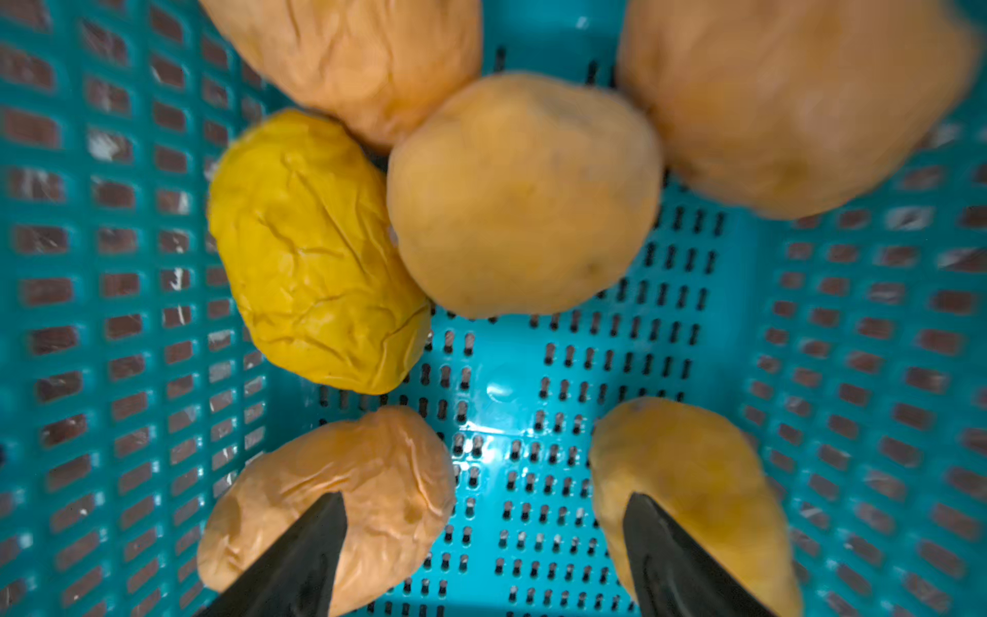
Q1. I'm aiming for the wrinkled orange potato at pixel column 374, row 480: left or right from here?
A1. left

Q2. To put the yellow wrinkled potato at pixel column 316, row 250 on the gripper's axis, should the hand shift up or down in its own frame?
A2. up

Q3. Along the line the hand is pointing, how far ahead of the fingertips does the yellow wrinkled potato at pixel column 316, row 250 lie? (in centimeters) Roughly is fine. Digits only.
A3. 3

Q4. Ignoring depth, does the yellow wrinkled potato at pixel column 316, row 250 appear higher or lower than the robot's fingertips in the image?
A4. higher

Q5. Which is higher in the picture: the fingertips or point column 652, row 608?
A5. the fingertips

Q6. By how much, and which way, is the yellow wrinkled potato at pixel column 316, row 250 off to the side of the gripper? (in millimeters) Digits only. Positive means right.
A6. -46

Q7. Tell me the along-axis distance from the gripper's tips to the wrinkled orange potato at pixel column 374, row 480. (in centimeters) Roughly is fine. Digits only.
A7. 2

